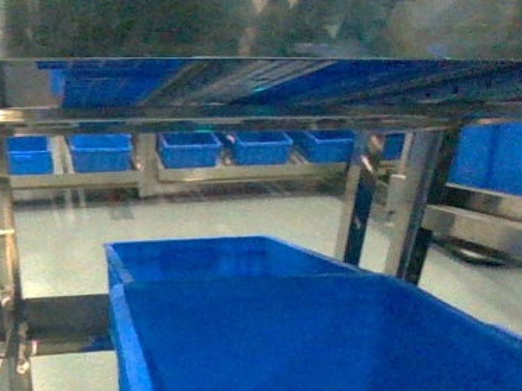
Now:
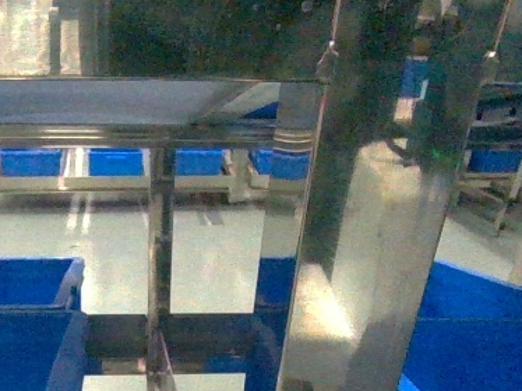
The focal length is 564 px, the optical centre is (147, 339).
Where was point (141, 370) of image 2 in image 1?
[2, 353]
